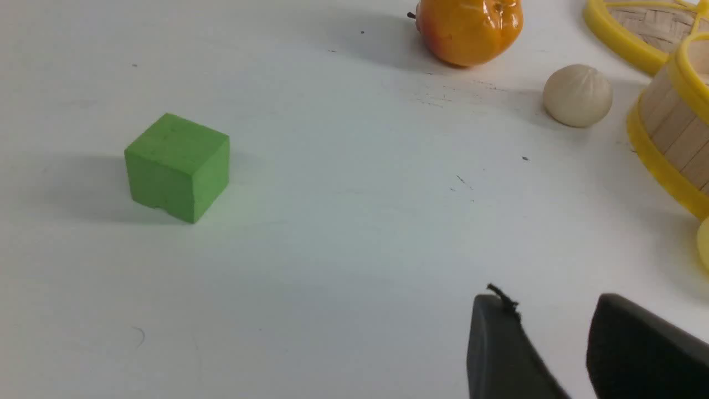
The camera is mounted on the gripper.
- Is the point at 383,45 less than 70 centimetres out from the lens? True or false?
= True
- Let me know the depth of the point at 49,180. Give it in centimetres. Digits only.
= 24.1
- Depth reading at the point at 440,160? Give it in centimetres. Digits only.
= 32.0
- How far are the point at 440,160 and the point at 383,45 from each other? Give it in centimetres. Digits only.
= 14.1
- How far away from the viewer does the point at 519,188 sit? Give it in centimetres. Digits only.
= 31.8
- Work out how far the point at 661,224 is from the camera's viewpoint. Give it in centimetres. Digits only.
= 32.5
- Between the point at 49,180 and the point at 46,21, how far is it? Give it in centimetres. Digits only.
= 15.3
